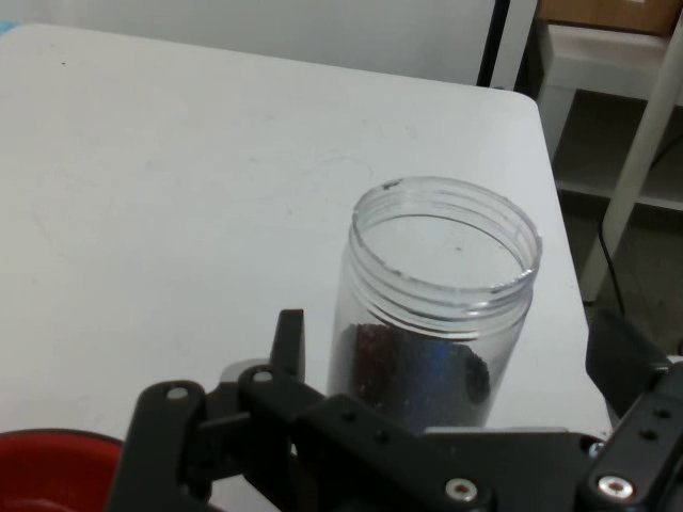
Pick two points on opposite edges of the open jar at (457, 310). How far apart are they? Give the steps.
True size ≈ 6.0 cm
Opposite edges: (339, 283), (522, 326)
Size in the image = √((522 − 339)² + (326 − 283)²) = 188 px
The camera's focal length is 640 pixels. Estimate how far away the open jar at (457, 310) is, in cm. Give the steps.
Distance = focal length × true size ÷ size in the image = 640 × 6.0 ÷ 188 = 20.4 cm
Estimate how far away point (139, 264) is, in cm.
44.6
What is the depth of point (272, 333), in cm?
40.6
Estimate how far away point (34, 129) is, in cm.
57.3
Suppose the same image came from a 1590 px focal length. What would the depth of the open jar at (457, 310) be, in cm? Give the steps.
Distance = focal length × true size ÷ size in the image = 1590 × 6.0 ÷ 188 = 50.7 cm
